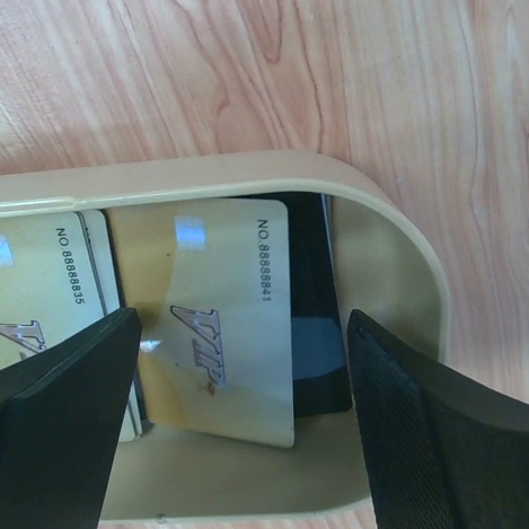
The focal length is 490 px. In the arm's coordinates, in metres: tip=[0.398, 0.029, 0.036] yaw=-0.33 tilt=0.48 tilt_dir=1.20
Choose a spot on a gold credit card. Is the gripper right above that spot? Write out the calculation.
Gold credit card: pixel (203, 247)
Where the gripper would land: (238, 319)
Error right in the picture ~ -0.008 m
Error up in the picture ~ 0.025 m
Picture right, in the arm's axes = (cos(yaw), sin(yaw)) = (cos(-0.33), sin(-0.33)) = (0.946, -0.324)
Picture up, in the arm's axes = (-sin(yaw), cos(yaw)) = (0.324, 0.946)
Move = error right * picture right + error up * picture up = -0.008 * (0.946, -0.324) + 0.025 * (0.324, 0.946) = (0.001, 0.026) m
Goal = tip + move = (0.398, 0.029) + (0.001, 0.026) = (0.399, 0.055) m
Length of the move = sqrt(0.001**2 + 0.026**2) = 0.026 m
Lined up (within 0.02 m)? 0.026 >= 0.02, so no
